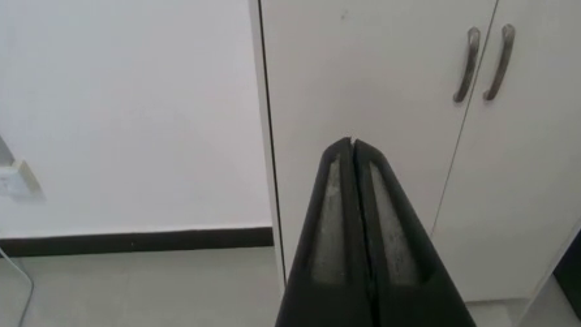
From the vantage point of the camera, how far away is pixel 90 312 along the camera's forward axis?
1.028m

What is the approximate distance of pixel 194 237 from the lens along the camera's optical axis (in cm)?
110.6

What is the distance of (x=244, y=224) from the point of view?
3.586 feet

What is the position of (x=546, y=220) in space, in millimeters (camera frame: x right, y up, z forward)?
(425, -95, 682)

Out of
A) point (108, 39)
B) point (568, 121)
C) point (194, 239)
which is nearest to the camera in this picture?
point (568, 121)

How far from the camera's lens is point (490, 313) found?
3.143ft

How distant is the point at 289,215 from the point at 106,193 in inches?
22.11

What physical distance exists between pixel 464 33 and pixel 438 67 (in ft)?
0.151

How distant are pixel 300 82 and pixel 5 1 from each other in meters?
0.558

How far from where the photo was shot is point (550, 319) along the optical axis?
96.3cm

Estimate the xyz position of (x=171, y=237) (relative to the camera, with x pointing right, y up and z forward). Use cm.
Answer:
(-30.1, -18.8, 110.3)

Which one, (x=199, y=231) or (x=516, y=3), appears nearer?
(x=516, y=3)

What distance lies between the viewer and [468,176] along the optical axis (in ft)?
2.001

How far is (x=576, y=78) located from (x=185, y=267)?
0.935 m

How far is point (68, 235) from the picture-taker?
1097 mm

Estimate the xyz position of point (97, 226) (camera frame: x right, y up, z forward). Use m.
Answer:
(-0.475, -0.154, 1.081)

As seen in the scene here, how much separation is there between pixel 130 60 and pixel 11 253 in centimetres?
68.3

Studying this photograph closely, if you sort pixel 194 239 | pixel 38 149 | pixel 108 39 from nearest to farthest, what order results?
pixel 108 39
pixel 38 149
pixel 194 239

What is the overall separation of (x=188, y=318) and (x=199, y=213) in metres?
0.247

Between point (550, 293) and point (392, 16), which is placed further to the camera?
point (550, 293)

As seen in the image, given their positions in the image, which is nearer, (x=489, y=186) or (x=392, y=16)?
(x=392, y=16)

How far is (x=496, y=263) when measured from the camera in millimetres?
764

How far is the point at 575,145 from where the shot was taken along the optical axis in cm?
57.5
